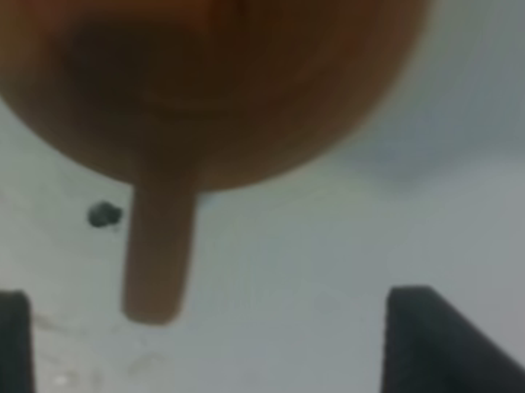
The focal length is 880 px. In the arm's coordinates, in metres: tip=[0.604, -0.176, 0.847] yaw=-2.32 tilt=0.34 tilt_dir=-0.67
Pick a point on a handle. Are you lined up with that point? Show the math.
Handle: pixel (156, 253)
Where the gripper would land: (185, 207)
Gap right in the picture ≈ -0.007 m
Gap up in the picture ≈ -0.011 m
Picture right, in the arm's axes = (cos(yaw), sin(yaw)) = (cos(-2.32), sin(-2.32)) = (-0.681, -0.732)
Picture up, in the arm's axes = (-sin(yaw), cos(yaw)) = (0.732, -0.681)
Move = gap right × picture right + gap up × picture up = -0.007 × (-0.681, -0.732) + (-0.011) × (0.732, -0.681) = (-0.003, 0.013) m
Goal = tip + move = (0.604, -0.176) + (-0.003, 0.013) = (0.601, -0.163) m
Distance to move = √((-0.003)² + 0.013²) = 0.013 m
Lined up (within 0.02 m)? 0.013 < 0.02, so yes
